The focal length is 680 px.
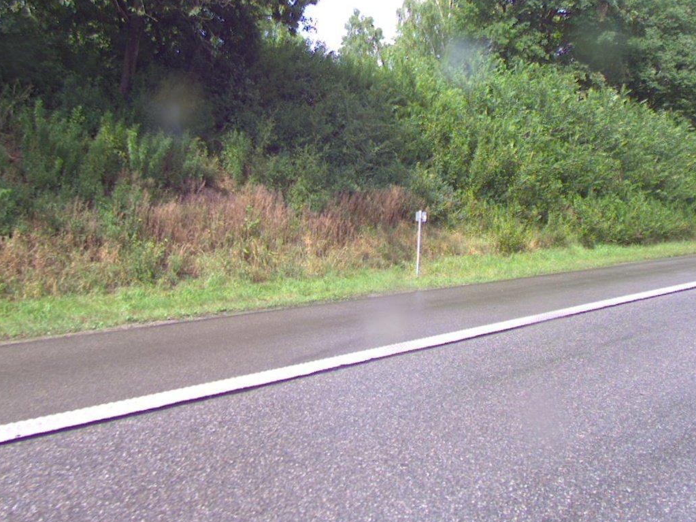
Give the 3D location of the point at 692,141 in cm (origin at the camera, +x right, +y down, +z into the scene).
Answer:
(1599, -550, 3399)

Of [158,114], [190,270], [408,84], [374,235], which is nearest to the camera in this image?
[190,270]

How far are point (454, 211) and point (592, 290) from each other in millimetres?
8385

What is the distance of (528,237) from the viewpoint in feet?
72.6

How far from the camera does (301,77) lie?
68.5 ft

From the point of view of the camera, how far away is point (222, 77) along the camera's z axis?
18.9 metres

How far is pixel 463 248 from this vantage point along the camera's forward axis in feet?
64.2

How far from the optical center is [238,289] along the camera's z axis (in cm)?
1086

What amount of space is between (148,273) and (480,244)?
434 inches

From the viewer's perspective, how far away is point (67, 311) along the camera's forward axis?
8973 mm

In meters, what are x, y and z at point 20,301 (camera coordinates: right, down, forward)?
(-4.87, 0.60, 9.60)

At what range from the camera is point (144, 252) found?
11.8 m

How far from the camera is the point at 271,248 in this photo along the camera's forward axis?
47.8 feet

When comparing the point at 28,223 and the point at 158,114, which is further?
the point at 158,114

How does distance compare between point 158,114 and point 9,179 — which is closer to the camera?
point 9,179

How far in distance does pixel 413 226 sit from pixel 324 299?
27.1 ft

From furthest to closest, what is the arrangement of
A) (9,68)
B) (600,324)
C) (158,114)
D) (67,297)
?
(158,114), (9,68), (67,297), (600,324)

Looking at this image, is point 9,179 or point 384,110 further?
point 384,110

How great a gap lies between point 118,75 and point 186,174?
471cm

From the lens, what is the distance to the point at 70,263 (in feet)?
36.2

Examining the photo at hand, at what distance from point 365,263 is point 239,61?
24.2 ft

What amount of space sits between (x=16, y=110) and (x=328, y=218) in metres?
7.43

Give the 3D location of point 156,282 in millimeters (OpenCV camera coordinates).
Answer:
(-3418, 377, 11811)
